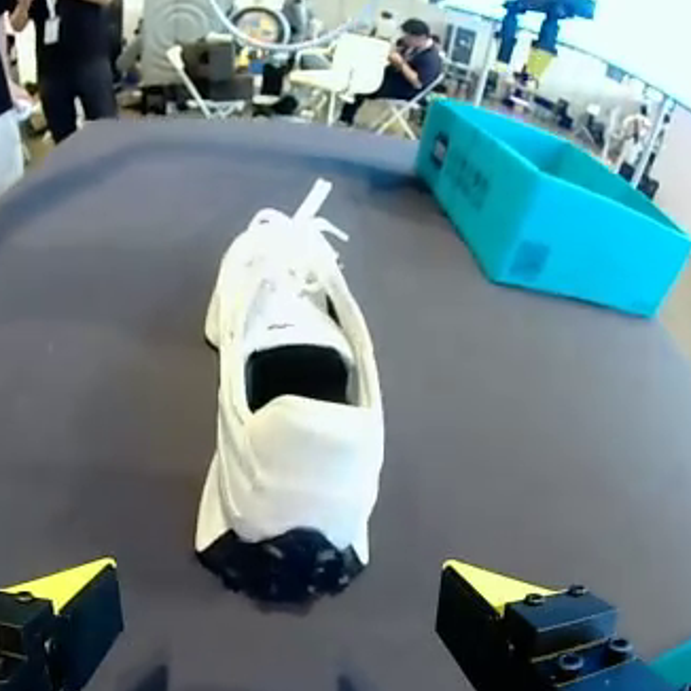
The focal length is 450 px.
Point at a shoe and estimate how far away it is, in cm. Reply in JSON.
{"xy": [291, 484], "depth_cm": 15.6}
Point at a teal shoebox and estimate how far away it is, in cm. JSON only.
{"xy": [552, 223], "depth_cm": 37.9}
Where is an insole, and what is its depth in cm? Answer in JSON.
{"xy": [310, 371], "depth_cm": 21.7}
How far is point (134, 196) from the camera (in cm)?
50.1
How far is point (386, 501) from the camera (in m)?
0.262
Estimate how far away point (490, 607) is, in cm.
6.9
